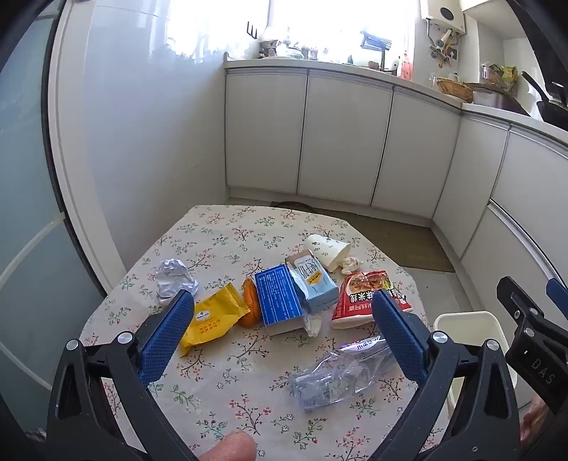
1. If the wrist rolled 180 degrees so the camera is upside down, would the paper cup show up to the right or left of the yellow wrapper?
left
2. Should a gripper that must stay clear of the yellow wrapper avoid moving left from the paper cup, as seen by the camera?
yes
